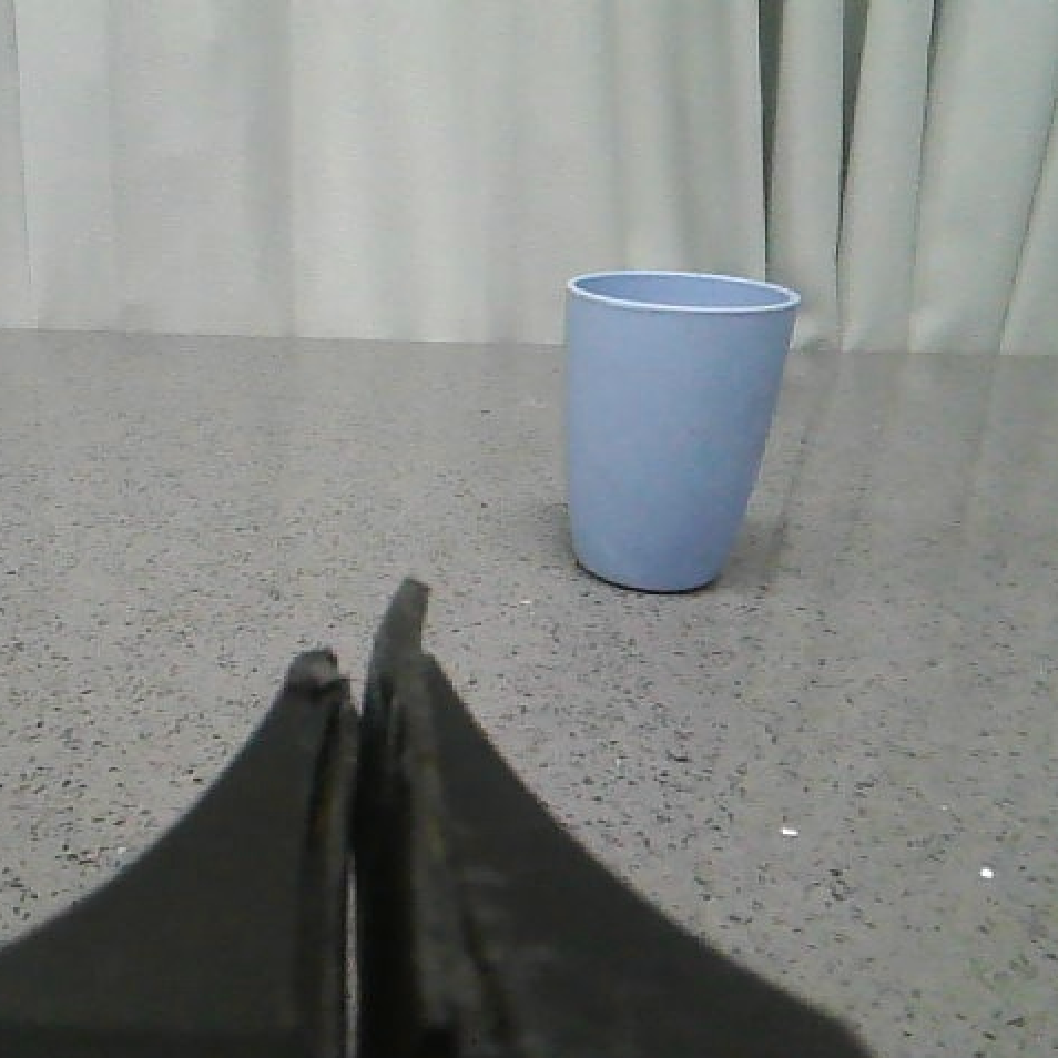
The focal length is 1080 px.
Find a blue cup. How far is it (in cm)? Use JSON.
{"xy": [675, 429], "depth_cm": 36.3}
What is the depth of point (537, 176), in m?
0.750
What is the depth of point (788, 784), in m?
0.287
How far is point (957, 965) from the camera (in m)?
0.227
